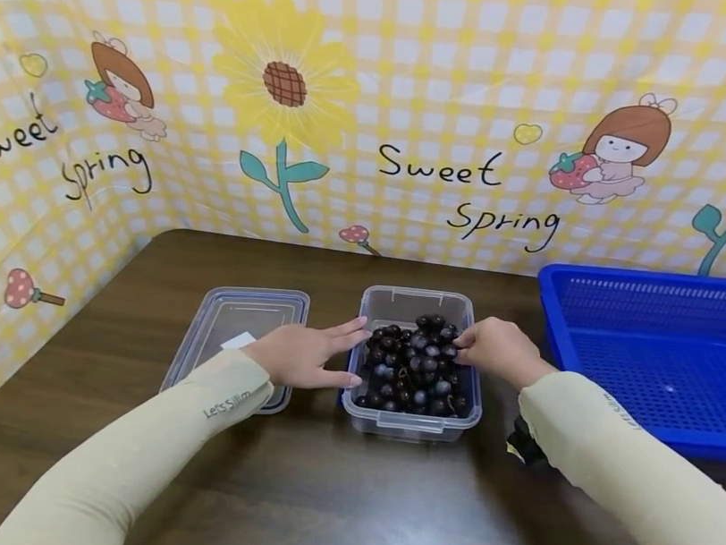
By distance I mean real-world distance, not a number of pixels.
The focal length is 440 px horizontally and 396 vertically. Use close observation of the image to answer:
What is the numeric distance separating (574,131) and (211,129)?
459 millimetres

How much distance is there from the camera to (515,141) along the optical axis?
0.52 m

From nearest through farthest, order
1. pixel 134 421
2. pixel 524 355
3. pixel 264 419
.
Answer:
pixel 134 421 < pixel 524 355 < pixel 264 419

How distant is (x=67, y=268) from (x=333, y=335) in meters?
0.40

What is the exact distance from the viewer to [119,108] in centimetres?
62.4

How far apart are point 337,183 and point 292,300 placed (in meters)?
0.20

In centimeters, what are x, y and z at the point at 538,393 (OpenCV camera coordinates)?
(14.5, 11.1, 35.2)

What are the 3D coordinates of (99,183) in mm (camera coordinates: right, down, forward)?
(-393, -148, 672)

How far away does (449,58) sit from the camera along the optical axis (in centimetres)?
45.2

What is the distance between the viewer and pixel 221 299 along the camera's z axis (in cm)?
62.4

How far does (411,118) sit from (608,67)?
21.1cm

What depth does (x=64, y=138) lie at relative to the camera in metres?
0.60

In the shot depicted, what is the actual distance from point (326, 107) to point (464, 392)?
398 millimetres

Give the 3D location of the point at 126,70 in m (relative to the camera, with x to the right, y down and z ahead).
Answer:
(-0.289, -0.274, 0.550)

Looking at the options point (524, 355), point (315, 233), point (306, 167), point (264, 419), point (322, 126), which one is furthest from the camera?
point (315, 233)

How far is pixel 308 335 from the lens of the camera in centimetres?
47.5

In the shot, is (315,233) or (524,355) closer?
(524,355)

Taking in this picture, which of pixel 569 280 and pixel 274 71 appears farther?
pixel 569 280

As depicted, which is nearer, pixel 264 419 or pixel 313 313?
pixel 264 419

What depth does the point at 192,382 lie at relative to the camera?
383mm

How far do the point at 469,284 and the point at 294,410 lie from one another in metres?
0.35

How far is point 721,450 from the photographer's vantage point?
14.90 inches

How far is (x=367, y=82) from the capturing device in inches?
19.16
